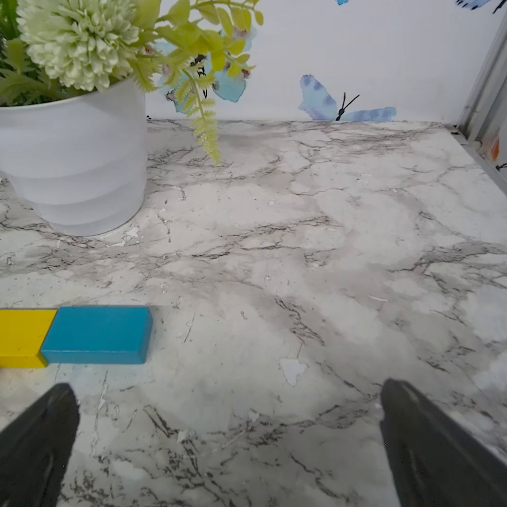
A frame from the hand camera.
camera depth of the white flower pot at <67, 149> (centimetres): 21
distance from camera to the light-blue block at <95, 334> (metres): 0.19
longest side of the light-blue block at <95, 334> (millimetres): 63
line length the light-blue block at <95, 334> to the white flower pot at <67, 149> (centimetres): 11
